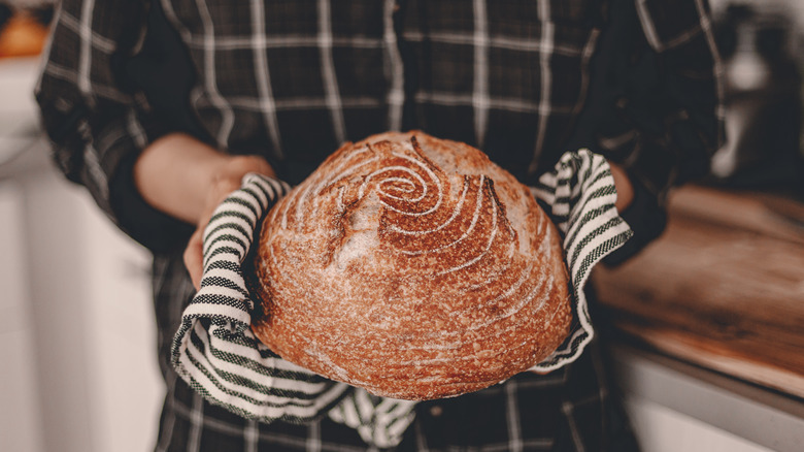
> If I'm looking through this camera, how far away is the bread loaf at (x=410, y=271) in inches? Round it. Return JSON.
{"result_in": 18}
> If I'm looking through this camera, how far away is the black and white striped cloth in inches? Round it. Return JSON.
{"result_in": 21}
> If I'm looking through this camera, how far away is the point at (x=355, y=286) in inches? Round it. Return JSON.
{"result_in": 18}
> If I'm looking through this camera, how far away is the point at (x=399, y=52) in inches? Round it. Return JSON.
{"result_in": 25}
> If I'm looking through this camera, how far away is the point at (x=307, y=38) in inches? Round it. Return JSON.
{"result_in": 25}
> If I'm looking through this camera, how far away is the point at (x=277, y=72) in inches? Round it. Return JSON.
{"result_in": 25}
